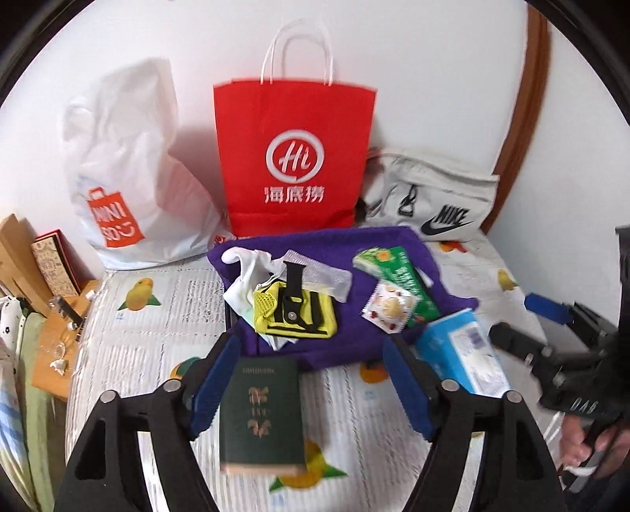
The segment joining the dark green booklet @ (262, 413) and the white plastic bag @ (126, 177) has a length of 309 mm.
In this image, the depth of the dark green booklet @ (262, 413) is roughly 192 mm.
Going straight from the grey Nike bag @ (432, 201) to the red paper bag @ (295, 157) covers 270 mm.
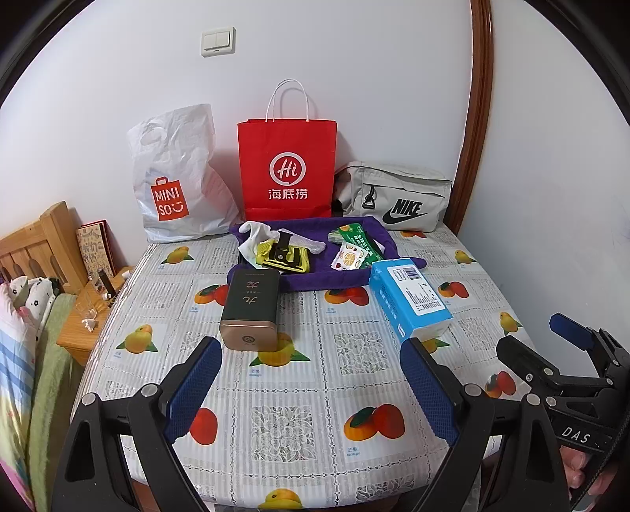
The segment joining the table @ (300, 397) and the tin @ (252, 310) has a length of 137 mm.
In this image, the depth of the wall @ (355, 71) is roughly 482 mm.
Going straight from the wall @ (355, 71) to the tissue pack @ (408, 299) covers 607 mm.
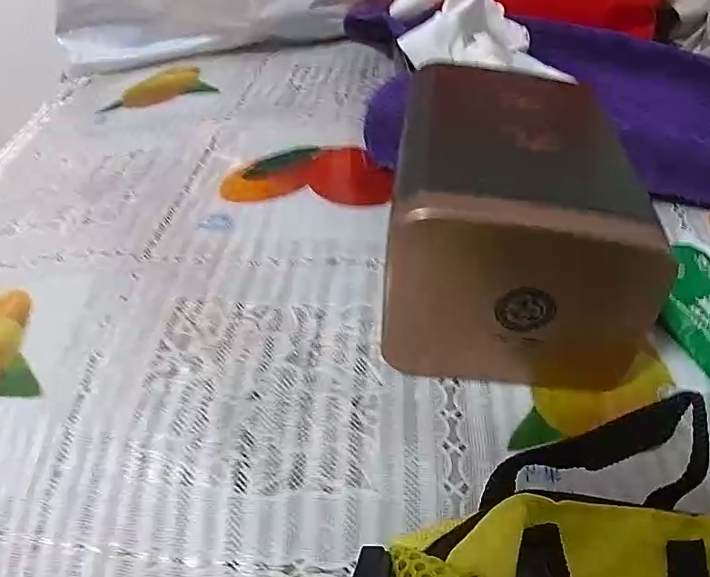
The segment joining the bronze tissue box @ (521, 228) and the purple towel @ (656, 110) has a length of 304 mm.
In this image, the depth of the bronze tissue box @ (521, 228) is roughly 137 mm.
Going straight from the fruit-print tablecloth @ (95, 428) to point (475, 521) covers 123 mm.
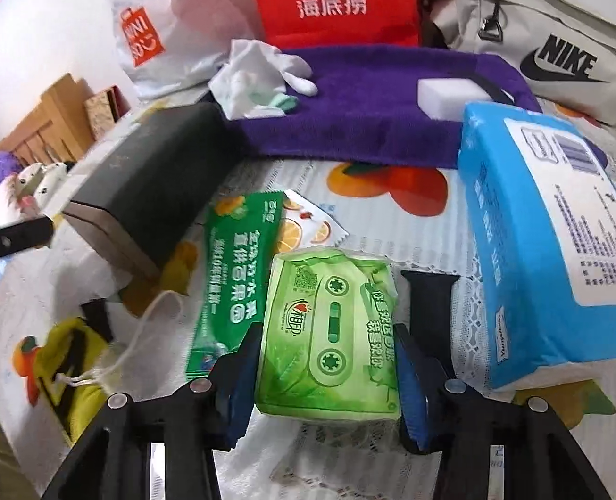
The segment joining the fruit-printed bed cover @ (370, 228) and the green tissue pack @ (329, 336) has a length of 88 mm.
In this image, the depth of point (397, 128) is roughly 177 mm.
Going straight from the green sachet @ (233, 284) to the large blue tissue pack @ (558, 256) covers 151 mm.
